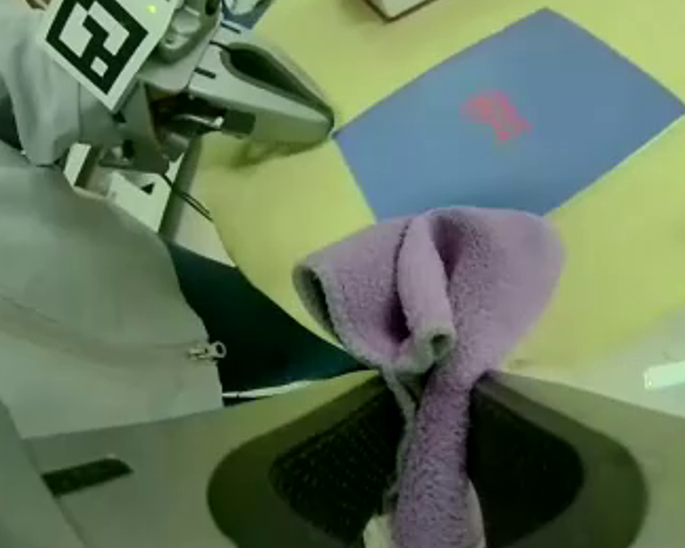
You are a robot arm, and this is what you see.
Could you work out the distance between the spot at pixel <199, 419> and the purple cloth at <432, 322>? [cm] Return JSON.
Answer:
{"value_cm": 6.5}
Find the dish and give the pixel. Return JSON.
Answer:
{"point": null}
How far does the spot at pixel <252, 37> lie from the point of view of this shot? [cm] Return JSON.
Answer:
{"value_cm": 20.7}
